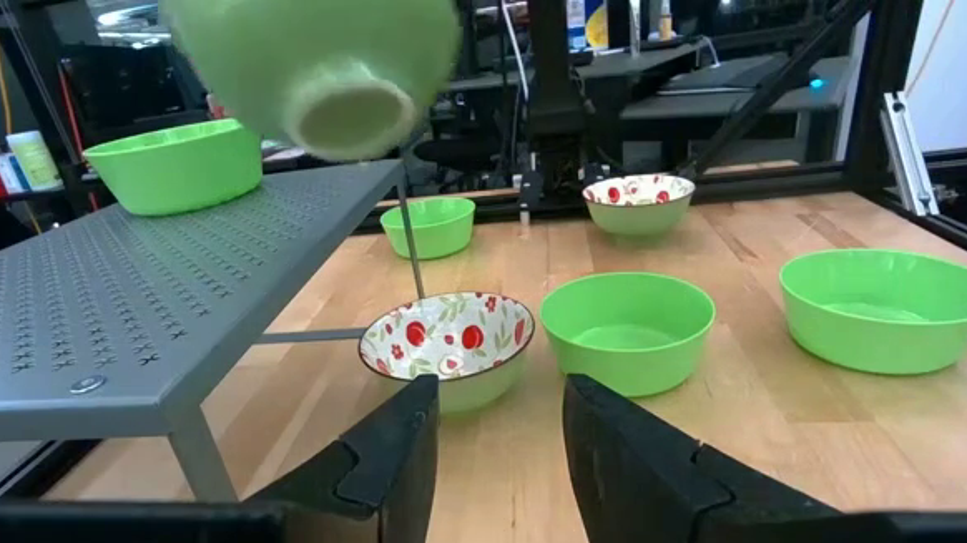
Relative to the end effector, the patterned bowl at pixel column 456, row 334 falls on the left.
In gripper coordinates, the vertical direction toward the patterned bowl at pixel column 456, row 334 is down.
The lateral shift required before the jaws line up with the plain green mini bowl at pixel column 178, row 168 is 0.190 m to the left.
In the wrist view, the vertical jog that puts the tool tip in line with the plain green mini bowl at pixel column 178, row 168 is 0.021 m up.
